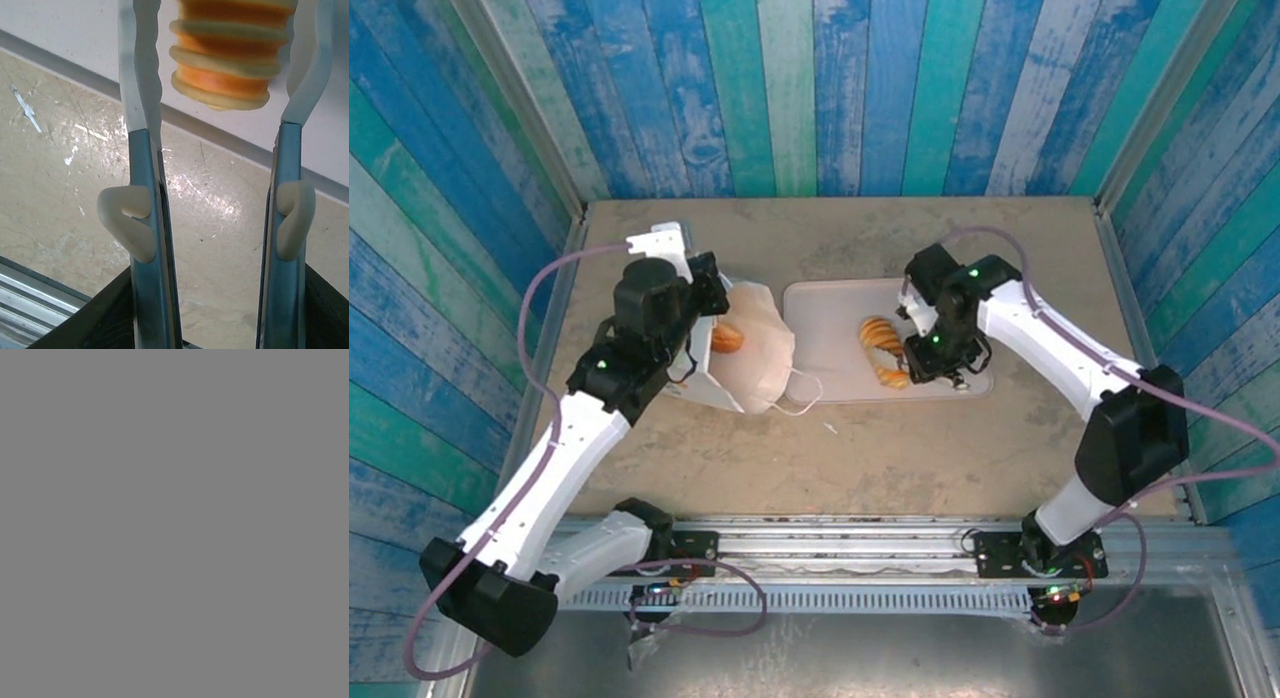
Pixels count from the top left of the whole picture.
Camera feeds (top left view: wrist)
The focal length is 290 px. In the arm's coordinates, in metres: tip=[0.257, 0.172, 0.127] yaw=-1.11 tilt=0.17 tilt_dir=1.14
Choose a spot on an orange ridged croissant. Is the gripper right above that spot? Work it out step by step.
Orange ridged croissant: at (228, 60)
Spot straight below the gripper: (235, 162)
Error right in the image: about -0.001 m
Error up in the image: about 0.068 m
Image right, in the arm's axes = (cos(yaw), sin(yaw)) = (cos(-1.11), sin(-1.11)) = (0.445, -0.896)
Image up, in the arm's axes = (-sin(yaw), cos(yaw)) = (0.896, 0.445)
Move = error right * image right + error up * image up = -0.001 * (0.445, -0.896) + 0.068 * (0.896, 0.445) = (0.060, 0.031) m
New position = tip + move = (0.257, 0.172) + (0.060, 0.031) = (0.317, 0.203) m
Distance to move = sqrt(0.060^2 + 0.031^2) = 0.068 m
Lined up (within 0.02 m)? 0.068 >= 0.02, so no
